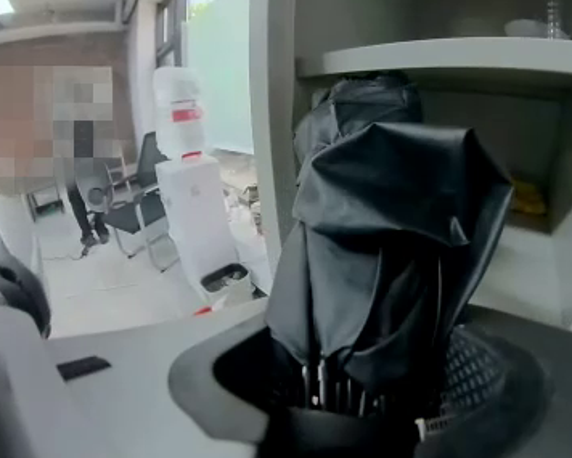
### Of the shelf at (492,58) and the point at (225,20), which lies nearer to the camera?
the shelf at (492,58)

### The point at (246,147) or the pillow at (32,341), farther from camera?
I don't see a pillow.

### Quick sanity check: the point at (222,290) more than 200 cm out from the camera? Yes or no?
no

